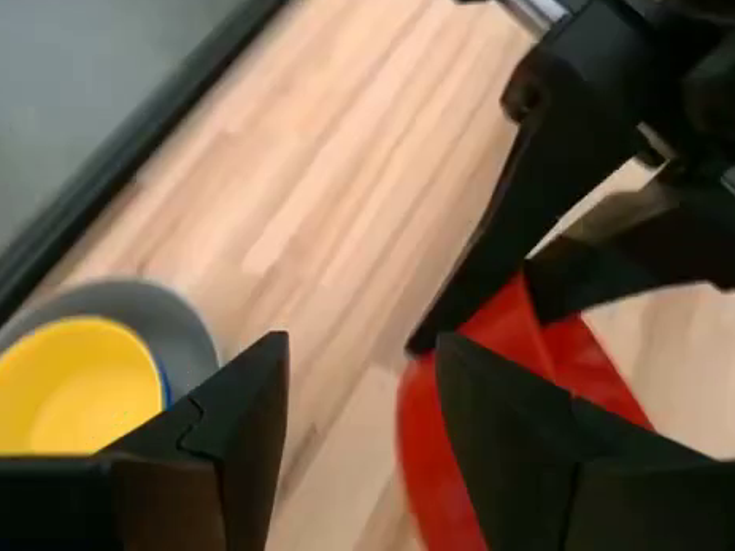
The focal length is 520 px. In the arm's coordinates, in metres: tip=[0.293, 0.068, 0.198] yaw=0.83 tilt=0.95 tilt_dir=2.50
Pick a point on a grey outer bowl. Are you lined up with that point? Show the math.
Grey outer bowl: pixel (140, 304)
Spot straight below the gripper: (391, 517)
Error right in the image ~ -0.144 m
Error up in the image ~ 0.114 m
Image right, in the arm's axes = (cos(yaw), sin(yaw)) = (cos(0.83), sin(0.83)) = (0.675, 0.738)
Image up, in the arm's axes = (-sin(yaw), cos(yaw)) = (-0.738, 0.675)
Move = error right * image right + error up * image up = -0.144 * (0.675, 0.738) + 0.114 * (-0.738, 0.675) = (-0.181, -0.029) m
New position = tip + move = (0.293, 0.068) + (-0.181, -0.029) = (0.112, 0.039) m
Length of the move = sqrt((-0.181)**2 + (-0.029)**2) = 0.183 m
Lined up (within 0.02 m)? 0.183 >= 0.02, so no
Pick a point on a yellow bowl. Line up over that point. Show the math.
Yellow bowl: pixel (65, 393)
Spot straight below the gripper: (391, 517)
Error right in the image ~ -0.200 m
Error up in the image ~ 0.072 m
Image right, in the arm's axes = (cos(yaw), sin(yaw)) = (cos(0.83), sin(0.83)) = (0.675, 0.738)
Image up, in the arm's axes = (-sin(yaw), cos(yaw)) = (-0.738, 0.675)
Move = error right * image right + error up * image up = -0.200 * (0.675, 0.738) + 0.072 * (-0.738, 0.675) = (-0.188, -0.099) m
New position = tip + move = (0.293, 0.068) + (-0.188, -0.099) = (0.105, -0.031) m
Length of the move = sqrt((-0.188)**2 + (-0.099)**2) = 0.212 m
Already lined up (within 0.02 m)? 0.212 >= 0.02, so no
